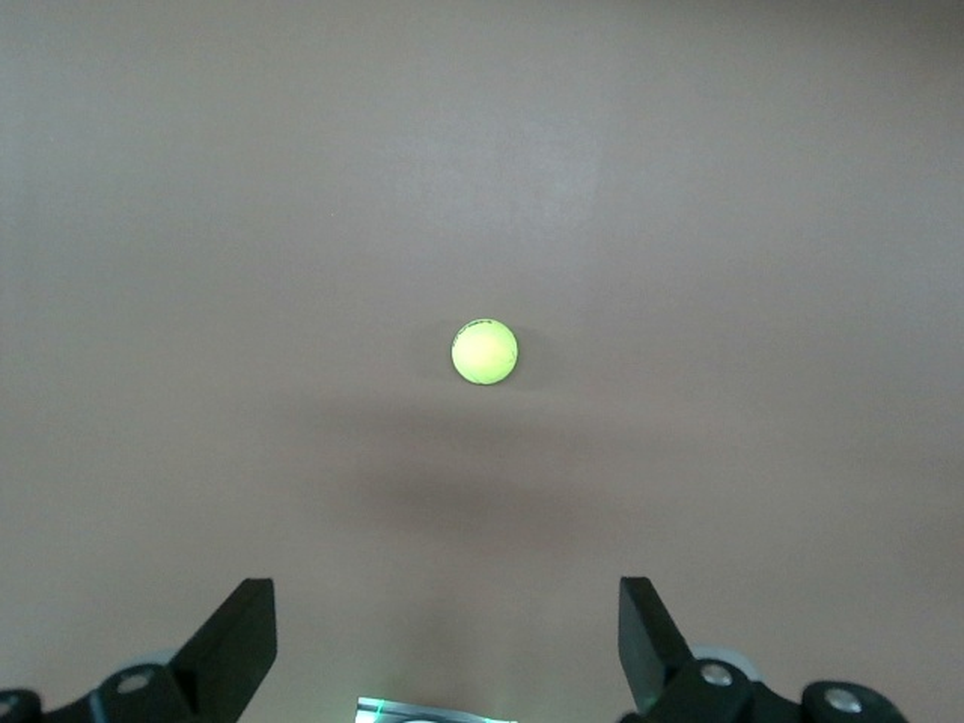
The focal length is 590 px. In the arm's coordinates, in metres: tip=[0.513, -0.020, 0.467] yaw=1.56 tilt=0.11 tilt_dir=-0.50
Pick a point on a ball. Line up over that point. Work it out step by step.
Ball: pixel (484, 351)
Spot straight below the gripper: (498, 350)
Offset right in the image ≈ -0.015 m
Offset up in the image ≈ -0.001 m
Image right, in the arm's axes = (cos(yaw), sin(yaw)) = (cos(1.56), sin(1.56)) = (0.011, 1.000)
Image up, in the arm's axes = (-sin(yaw), cos(yaw)) = (-1.000, 0.011)
Move = offset right × image right + offset up × image up = -0.015 × (0.011, 1.000) + (-0.001) × (-1.000, 0.011) = (0.001, -0.015) m
Target = tip + move = (0.513, -0.020) + (0.001, -0.015) = (0.514, -0.035) m
Distance to move = √(0.001² + (-0.015)²) = 0.015 m
Lined up to begin with (within 0.02 m)? 0.015 < 0.02, so yes
